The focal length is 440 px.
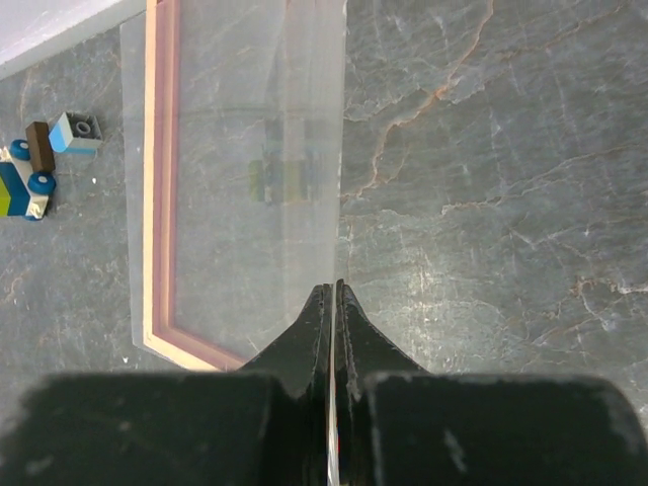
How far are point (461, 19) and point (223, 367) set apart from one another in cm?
30.2

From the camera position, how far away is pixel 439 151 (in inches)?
9.88

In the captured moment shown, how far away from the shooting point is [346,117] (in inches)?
11.28

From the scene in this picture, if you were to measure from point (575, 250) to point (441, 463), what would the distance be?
21.8 centimetres

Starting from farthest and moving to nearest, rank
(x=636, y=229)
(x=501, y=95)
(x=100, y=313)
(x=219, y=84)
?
(x=100, y=313) → (x=219, y=84) → (x=501, y=95) → (x=636, y=229)

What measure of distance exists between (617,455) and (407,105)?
252mm

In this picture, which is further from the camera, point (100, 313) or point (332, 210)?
point (100, 313)

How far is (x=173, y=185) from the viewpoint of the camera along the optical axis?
0.400 meters

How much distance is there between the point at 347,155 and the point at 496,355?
15.3 centimetres

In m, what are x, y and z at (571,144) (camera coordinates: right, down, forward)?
(0.122, -0.049, 0.210)

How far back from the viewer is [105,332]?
51.4cm

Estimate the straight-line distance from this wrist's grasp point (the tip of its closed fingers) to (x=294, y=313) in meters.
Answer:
0.187

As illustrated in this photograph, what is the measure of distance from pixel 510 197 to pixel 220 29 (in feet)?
0.859

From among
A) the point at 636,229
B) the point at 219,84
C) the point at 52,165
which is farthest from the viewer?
the point at 52,165

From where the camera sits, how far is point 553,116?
214mm

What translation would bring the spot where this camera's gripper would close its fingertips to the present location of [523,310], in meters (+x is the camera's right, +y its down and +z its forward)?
(0.104, 0.019, 0.082)

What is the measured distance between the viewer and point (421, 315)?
26.8 centimetres

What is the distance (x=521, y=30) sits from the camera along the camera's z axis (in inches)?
8.61

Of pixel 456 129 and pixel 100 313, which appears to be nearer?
pixel 456 129

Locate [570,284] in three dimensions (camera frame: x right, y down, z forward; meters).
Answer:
(0.125, 0.021, 0.217)

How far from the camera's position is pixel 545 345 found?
8.90 inches

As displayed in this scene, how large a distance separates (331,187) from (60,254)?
0.437 m

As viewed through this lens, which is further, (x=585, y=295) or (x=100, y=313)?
(x=100, y=313)

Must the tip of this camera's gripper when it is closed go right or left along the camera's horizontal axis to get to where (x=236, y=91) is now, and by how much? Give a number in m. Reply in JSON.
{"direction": "left", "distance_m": 0.072}

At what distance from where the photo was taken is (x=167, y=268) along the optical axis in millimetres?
413

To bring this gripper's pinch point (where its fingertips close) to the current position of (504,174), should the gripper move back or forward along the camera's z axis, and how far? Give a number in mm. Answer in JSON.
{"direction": "forward", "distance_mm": 81}

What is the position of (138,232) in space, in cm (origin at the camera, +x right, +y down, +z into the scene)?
(-18.9, -1.1, 45.2)
